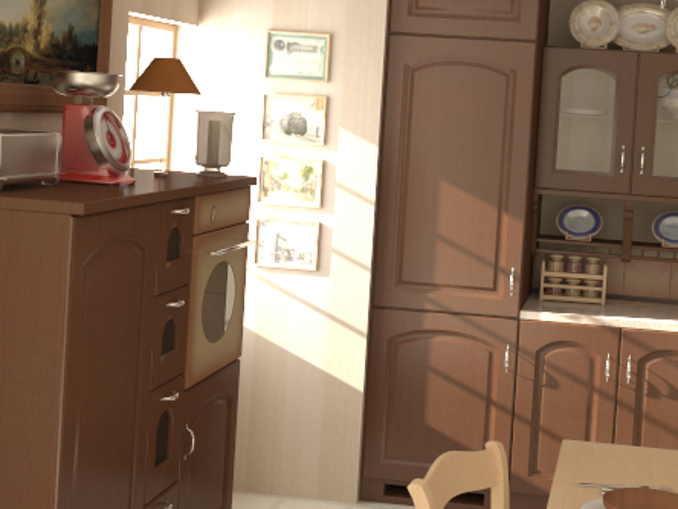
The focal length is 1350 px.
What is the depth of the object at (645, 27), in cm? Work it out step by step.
Opposite edges: (616, 41), (668, 41)
Physical span ≈ 22.6 cm
Span in pixels = 668 − 616 = 52 px
Distance = focal length × physical span / span in pixels = 1350 × 22.6 / 52 = 586.7 cm
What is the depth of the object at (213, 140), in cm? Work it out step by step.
Opposite edges: (216, 111), (212, 170)
Physical span ≈ 20.4 cm
Span in pixels = √((216 − 212)² + (170 − 111)²) = 59 px
Distance = focal length × physical span / span in pixels = 1350 × 20.4 / 59 = 466.8 cm
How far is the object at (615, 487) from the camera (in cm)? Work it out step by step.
Opposite edges: (578, 486), (672, 490)
Physical span ≈ 21.8 cm
Span in pixels = √((672 − 578)² + (490 − 486)²) = 94 px
Distance = focal length × physical span / span in pixels = 1350 × 21.8 / 94 = 313.1 cm
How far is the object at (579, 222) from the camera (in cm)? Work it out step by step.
Opposite edges: (556, 222), (602, 222)
Physical span ≈ 19.8 cm
Span in pixels = 602 − 556 = 46 px
Distance = focal length × physical span / span in pixels = 1350 × 19.8 / 46 = 581.1 cm
